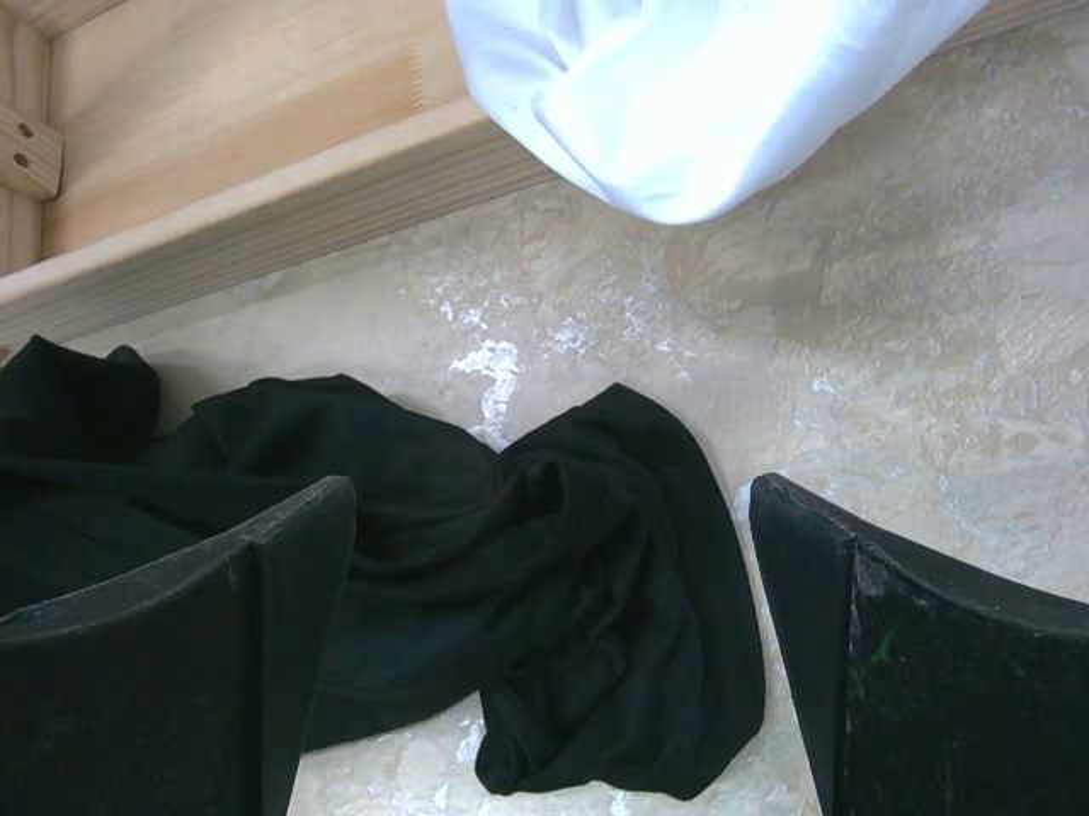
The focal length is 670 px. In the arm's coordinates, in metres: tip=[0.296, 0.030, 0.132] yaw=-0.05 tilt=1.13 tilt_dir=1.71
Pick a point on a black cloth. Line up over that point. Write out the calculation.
Black cloth: pixel (557, 573)
Spot straight below the gripper: (661, 513)
Error right in the image ≈ -0.036 m
Error up in the image ≈ -0.021 m
Image right, in the arm's axes = (cos(yaw), sin(yaw)) = (cos(-0.05), sin(-0.05)) = (0.999, -0.050)
Image up, in the arm's axes = (-sin(yaw), cos(yaw)) = (0.050, 0.999)
Move = error right × image right + error up × image up = -0.036 × (0.999, -0.050) + (-0.021) × (0.050, 0.999) = (-0.037, -0.019) m
Target = tip + move = (0.296, 0.030) + (-0.037, -0.019) = (0.259, 0.011) m
Distance to move = √((-0.037)² + (-0.019)²) = 0.042 m
Lined up to begin with (within 0.02 m)? 0.042 ≥ 0.02, so no
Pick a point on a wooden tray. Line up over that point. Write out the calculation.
Wooden tray: pixel (250, 136)
Spot straight below the gripper: (661, 513)
Error right in the image ≈ -0.226 m
Error up in the image ≈ 0.215 m
Image right, in the arm's axes = (cos(yaw), sin(yaw)) = (cos(-0.05), sin(-0.05)) = (0.999, -0.050)
Image up, in the arm's axes = (-sin(yaw), cos(yaw)) = (0.050, 0.999)
Move = error right × image right + error up × image up = -0.226 × (0.999, -0.050) + 0.215 × (0.050, 0.999) = (-0.215, 0.226) m
Target = tip + move = (0.296, 0.030) + (-0.215, 0.226) = (0.081, 0.256) m
Distance to move = √((-0.215)² + 0.226²) = 0.312 m
Lined up to begin with (within 0.02 m)? 0.312 ≥ 0.02, so no
